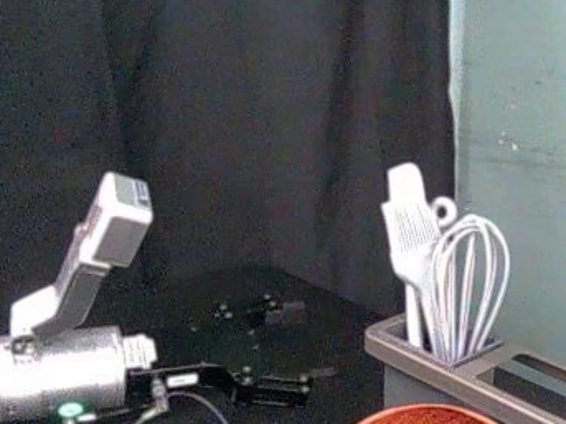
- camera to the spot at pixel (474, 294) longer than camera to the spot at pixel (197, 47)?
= yep
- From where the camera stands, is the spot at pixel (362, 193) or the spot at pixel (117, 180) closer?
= spot at pixel (117, 180)
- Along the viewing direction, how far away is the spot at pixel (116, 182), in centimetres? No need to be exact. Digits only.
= 40
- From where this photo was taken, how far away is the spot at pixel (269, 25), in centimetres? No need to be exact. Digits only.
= 89
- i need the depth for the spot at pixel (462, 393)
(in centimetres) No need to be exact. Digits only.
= 34
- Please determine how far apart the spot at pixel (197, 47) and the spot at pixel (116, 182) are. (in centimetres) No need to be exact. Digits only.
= 51
